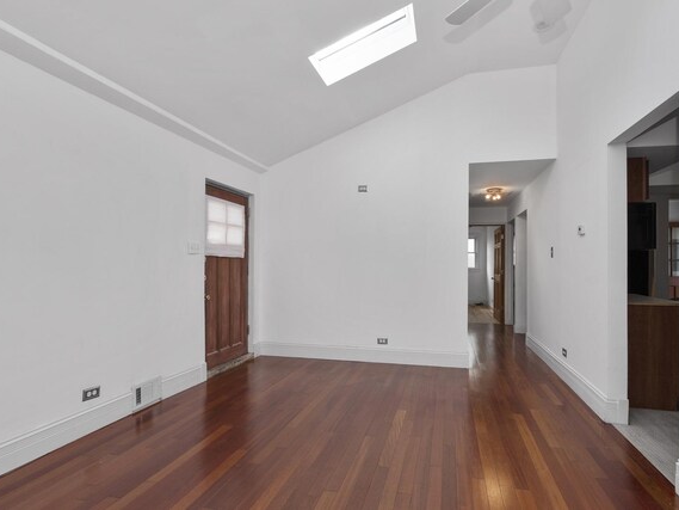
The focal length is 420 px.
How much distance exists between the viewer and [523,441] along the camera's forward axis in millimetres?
2968

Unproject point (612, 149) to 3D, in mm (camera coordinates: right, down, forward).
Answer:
(2164, -832, 3373)

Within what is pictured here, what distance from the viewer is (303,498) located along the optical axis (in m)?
2.20

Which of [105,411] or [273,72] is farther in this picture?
[273,72]

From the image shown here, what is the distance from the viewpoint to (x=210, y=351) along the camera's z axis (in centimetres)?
458

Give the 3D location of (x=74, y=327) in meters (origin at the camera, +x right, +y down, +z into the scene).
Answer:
(-1.86, 0.51, 2.87)

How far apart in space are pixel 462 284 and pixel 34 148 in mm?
4325

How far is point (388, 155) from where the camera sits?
17.4 feet

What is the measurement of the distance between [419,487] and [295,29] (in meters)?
3.27

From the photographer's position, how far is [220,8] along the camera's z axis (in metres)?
2.76

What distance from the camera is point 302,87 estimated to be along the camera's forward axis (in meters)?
4.09

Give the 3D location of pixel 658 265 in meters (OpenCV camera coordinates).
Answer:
(4.68, 0.16, 6.27)

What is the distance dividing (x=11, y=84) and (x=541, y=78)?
5.06 meters

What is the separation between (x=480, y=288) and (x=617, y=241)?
1012 centimetres

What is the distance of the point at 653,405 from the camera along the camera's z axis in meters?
3.65

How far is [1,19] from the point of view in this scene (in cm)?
220

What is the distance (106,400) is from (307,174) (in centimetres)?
353

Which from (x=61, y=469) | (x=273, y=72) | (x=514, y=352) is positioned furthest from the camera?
(x=514, y=352)

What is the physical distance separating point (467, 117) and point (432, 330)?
2.60 m

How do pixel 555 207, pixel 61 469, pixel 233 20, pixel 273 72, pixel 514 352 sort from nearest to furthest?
1. pixel 61 469
2. pixel 233 20
3. pixel 273 72
4. pixel 555 207
5. pixel 514 352

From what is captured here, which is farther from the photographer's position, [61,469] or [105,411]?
[105,411]

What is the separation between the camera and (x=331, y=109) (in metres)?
4.73

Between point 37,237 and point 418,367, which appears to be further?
point 418,367
